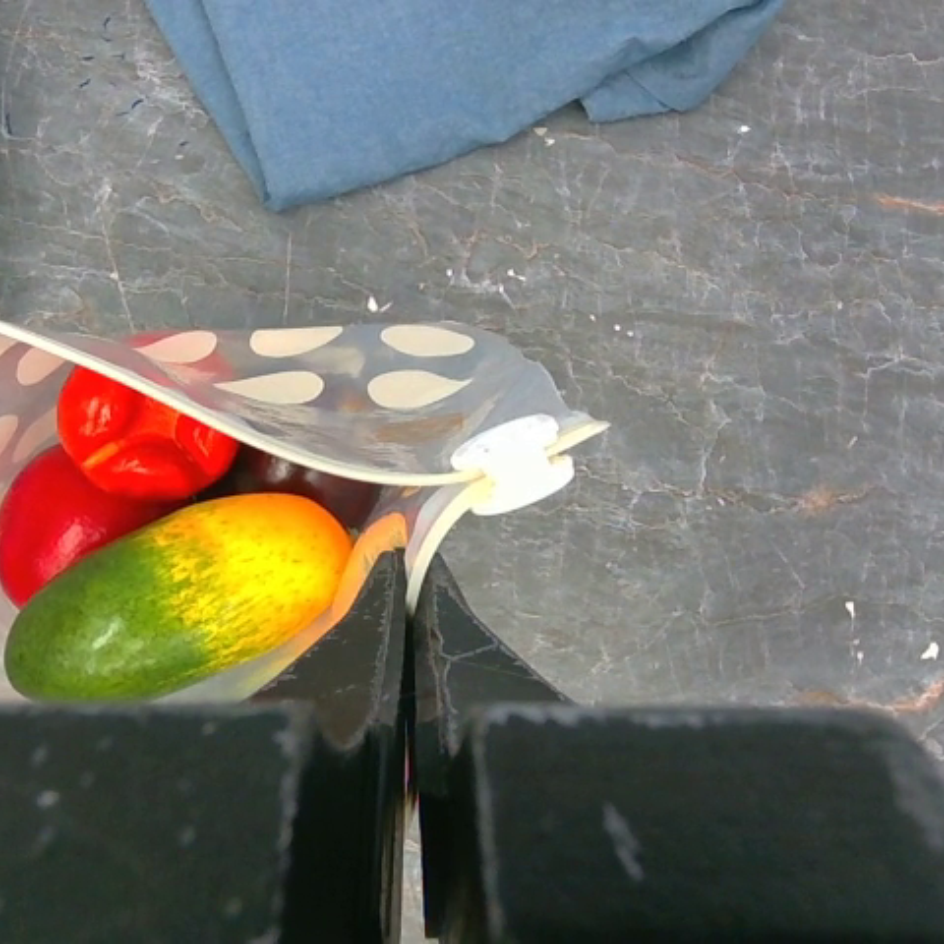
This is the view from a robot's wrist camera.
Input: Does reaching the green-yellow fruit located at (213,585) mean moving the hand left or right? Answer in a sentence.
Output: The lateral correction needed for the green-yellow fruit located at (213,585) is to the left.
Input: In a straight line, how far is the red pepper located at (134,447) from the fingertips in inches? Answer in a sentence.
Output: From the fingertips, the distance to the red pepper located at (134,447) comes to 6.0 inches.
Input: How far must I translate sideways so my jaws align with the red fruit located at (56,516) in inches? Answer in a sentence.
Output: The side offset from the fingertips to the red fruit located at (56,516) works out to 5.0 inches left.
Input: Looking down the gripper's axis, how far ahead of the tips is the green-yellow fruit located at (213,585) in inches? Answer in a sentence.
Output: Depth-wise, along the approach, the green-yellow fruit located at (213,585) lies in front of the fingers by 1.9 inches.
